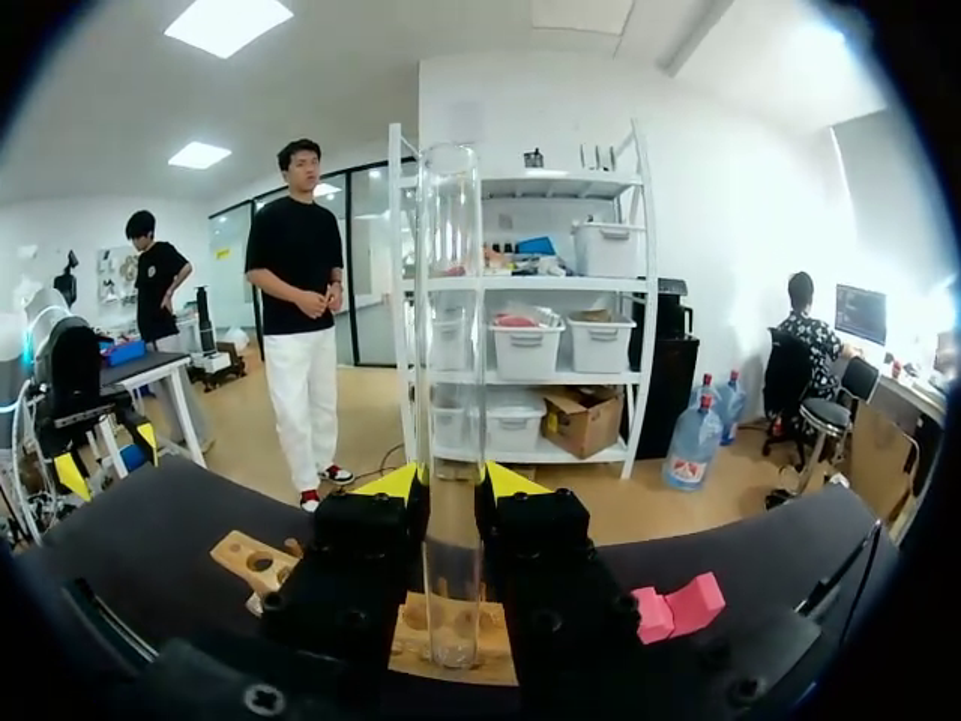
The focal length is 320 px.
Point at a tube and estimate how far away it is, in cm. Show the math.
Location: (448, 292)
Edges: (416, 406), (484, 406)
Apparent size = 484 - 416 = 68 px
Actual size ≈ 2.0 cm
Distance from the camera = focal length · actual size / apparent size = 320 · 2.0 / 68 = 9.4 cm
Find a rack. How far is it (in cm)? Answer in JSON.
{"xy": [619, 188], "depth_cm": 123.7}
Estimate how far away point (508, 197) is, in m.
1.64
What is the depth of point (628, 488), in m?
1.32
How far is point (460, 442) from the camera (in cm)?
8.9
